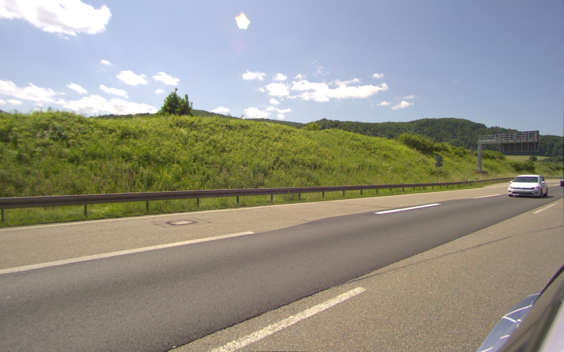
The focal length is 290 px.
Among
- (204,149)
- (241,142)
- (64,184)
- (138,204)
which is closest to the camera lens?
(138,204)

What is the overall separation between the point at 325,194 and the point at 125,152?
11.5m

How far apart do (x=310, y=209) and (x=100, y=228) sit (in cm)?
759

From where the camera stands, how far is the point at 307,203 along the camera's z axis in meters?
14.3

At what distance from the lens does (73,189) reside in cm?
1174

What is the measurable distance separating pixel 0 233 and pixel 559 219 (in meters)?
16.4

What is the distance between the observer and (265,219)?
9.50m

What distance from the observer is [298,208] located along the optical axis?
12300 millimetres

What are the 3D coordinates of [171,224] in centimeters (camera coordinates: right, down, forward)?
(-315, 146, 856)

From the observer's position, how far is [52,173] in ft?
39.6

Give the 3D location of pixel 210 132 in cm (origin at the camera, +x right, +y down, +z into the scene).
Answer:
(-491, -283, 2112)

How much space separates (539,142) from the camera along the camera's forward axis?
51.3 meters

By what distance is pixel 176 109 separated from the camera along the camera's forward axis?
31.8 metres

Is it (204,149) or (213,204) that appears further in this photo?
(204,149)

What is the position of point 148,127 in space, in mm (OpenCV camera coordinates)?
(-8242, -2787, 18559)

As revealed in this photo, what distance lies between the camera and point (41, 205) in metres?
8.90

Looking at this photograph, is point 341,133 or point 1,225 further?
point 341,133

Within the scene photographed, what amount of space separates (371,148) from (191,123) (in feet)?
76.7

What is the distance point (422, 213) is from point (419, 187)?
17196 mm

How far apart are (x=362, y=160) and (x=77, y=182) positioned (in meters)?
24.5

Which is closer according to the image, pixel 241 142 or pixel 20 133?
pixel 20 133

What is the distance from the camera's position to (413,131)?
52.7 meters

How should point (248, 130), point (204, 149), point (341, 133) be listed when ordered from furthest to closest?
point (341, 133)
point (248, 130)
point (204, 149)
